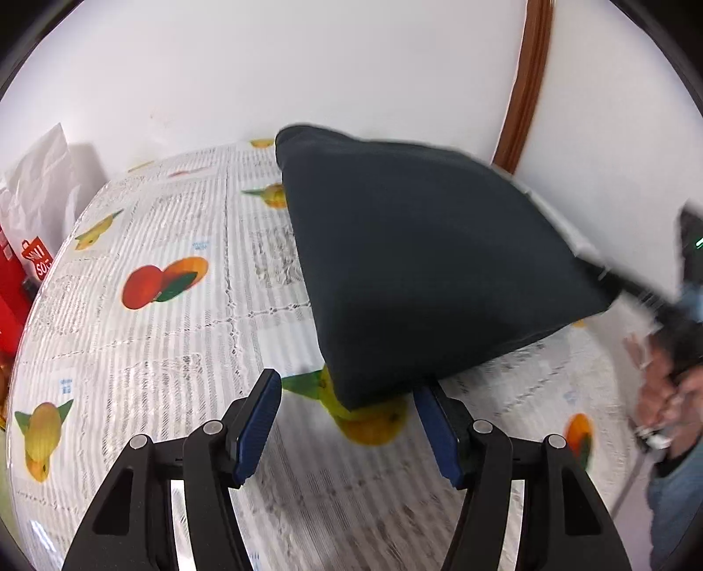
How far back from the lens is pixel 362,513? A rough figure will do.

From the lens, pixel 362,513 is about 10 cm away.

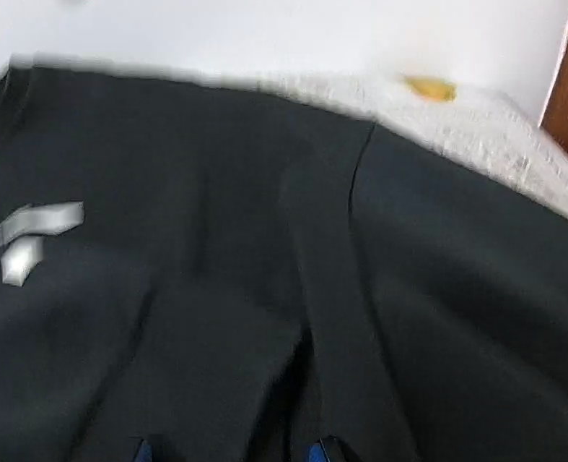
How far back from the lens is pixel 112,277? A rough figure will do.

From the lens, pixel 112,277 is about 15 cm away.

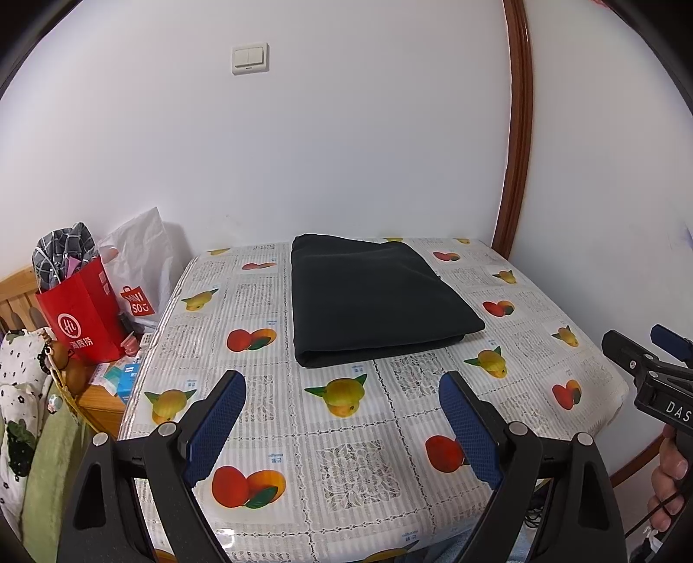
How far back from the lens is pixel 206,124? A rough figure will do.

From the lens, pixel 206,124 is about 49 cm away.

